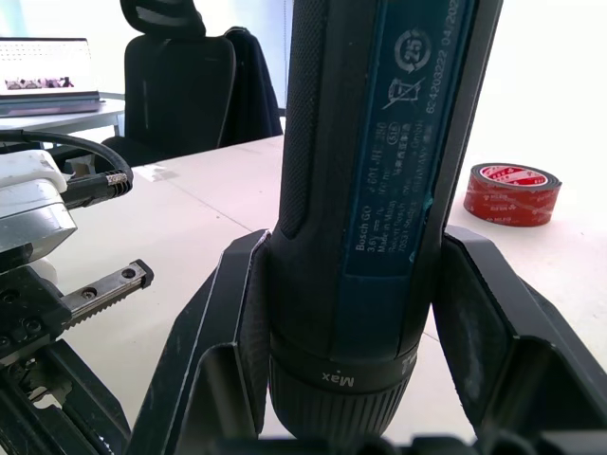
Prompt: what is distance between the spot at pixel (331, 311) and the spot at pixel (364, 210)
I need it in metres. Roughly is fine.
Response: 0.02

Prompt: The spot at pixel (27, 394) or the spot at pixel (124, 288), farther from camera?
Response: spot at pixel (124, 288)

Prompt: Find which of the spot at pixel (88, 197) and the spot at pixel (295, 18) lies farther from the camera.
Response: spot at pixel (88, 197)

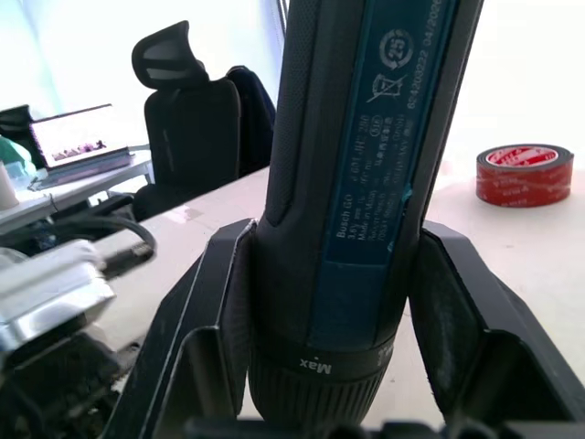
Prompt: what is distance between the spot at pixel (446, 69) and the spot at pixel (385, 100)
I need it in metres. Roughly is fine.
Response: 0.01

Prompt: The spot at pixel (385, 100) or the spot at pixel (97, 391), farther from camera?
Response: spot at pixel (97, 391)

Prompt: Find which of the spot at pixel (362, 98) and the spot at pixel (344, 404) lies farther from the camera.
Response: spot at pixel (344, 404)

